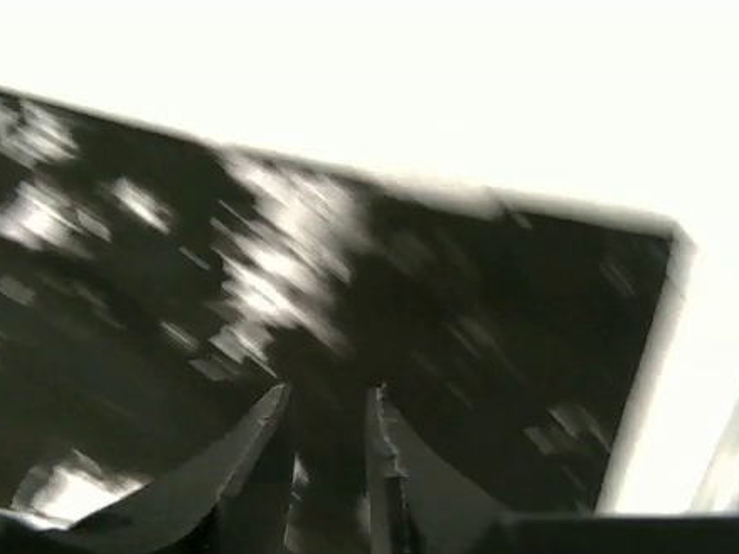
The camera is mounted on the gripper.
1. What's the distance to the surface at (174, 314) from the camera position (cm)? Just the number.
23.3
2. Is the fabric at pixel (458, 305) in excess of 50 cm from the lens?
no
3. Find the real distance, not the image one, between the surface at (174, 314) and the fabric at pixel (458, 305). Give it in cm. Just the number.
10.0
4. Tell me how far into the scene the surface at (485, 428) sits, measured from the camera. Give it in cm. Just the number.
23.5
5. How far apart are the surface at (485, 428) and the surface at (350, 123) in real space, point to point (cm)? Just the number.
11.6
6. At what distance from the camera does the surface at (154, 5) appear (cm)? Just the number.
21.2
